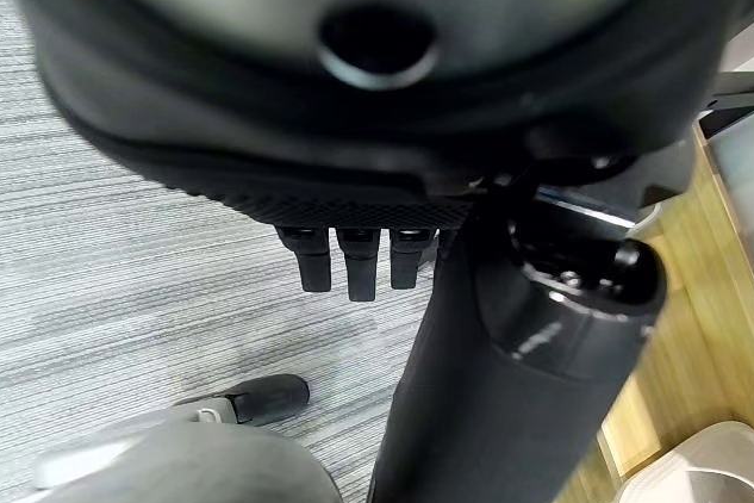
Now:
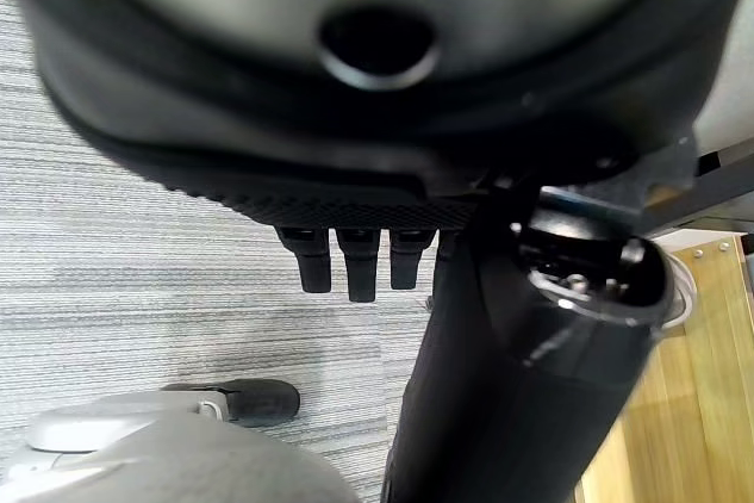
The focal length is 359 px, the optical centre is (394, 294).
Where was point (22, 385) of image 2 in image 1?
[34, 437]
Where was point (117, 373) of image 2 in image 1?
[124, 403]
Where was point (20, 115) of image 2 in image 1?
out of view
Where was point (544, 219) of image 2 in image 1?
moved
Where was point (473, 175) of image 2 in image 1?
on the gripper
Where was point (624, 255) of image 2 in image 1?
on the gripper
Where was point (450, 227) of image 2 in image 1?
on the gripper
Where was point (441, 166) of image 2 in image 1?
on the gripper
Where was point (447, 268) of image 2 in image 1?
on the gripper
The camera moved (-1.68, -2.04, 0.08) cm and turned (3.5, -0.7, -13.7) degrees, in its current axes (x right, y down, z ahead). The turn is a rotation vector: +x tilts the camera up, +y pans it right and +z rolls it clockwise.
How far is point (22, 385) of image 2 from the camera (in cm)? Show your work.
Match in image 1: (34, 437)
Lens distortion: small
Without the rotation = (34, 437) rotated by (-3.5, 0.7, 13.7) degrees = (10, 370)
Shift in y = 370 − 385 = -15 px
Pixels from centre = 370 − 294 = 76 px
Depth = (focal length × move down − pixels from centre × move ahead) ÷ shift = (359 × (-2.04) − 76 × 0.08) ÷ (-15) = (-732.36 − 6.08) ÷ (-15) = -738.44 ÷ (-15) = 49.2 cm
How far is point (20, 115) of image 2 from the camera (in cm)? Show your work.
Match in image 1: out of view, so can't triangulate
Depth by eye ≈ 50.0 cm
